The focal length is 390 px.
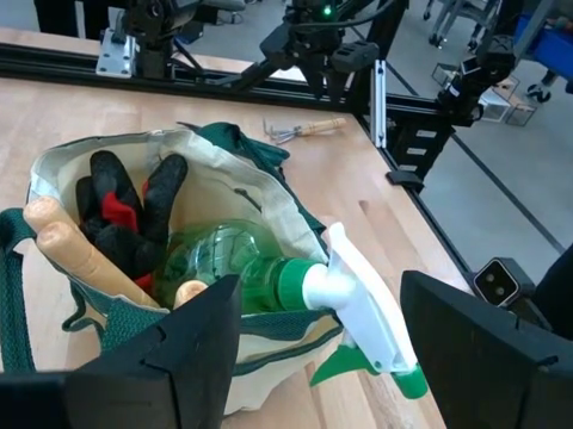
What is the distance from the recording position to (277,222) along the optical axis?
0.844 ft

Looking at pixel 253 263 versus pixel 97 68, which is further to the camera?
pixel 97 68

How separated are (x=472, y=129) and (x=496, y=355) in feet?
11.41

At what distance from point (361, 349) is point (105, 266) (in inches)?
5.44

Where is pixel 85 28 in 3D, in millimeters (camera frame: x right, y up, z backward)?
(-457, 424, -870)

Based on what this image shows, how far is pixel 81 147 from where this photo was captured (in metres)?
0.26

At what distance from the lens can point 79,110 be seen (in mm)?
527

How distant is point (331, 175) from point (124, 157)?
33.2cm

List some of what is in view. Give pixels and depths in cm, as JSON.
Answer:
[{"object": "green spray bottle", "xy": [254, 268], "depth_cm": 23.4}]

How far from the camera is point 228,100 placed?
25.49 inches

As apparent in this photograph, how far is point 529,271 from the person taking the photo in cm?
196.4

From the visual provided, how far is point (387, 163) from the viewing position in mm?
621

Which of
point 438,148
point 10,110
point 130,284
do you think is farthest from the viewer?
point 438,148

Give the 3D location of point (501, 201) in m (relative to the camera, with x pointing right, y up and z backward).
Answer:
(1.344, 0.078, -2.414)

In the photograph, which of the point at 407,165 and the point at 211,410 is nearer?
the point at 211,410

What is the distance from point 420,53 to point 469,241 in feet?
9.39

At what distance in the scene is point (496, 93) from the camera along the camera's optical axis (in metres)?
3.43

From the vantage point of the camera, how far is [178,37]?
59.5 cm
